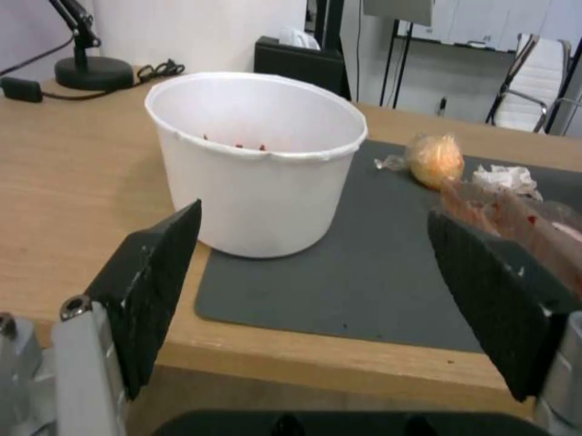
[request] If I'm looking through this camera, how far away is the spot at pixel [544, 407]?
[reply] I'd say 7.4 cm.
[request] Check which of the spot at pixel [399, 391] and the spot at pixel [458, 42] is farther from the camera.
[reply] The spot at pixel [458, 42] is more distant.
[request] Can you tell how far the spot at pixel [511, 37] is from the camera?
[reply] The camera is 270.8 cm from the spot at pixel [511, 37].
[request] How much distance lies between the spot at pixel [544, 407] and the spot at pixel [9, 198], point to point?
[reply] Somewhere around 44.9 cm.
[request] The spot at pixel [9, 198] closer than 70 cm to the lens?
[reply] yep
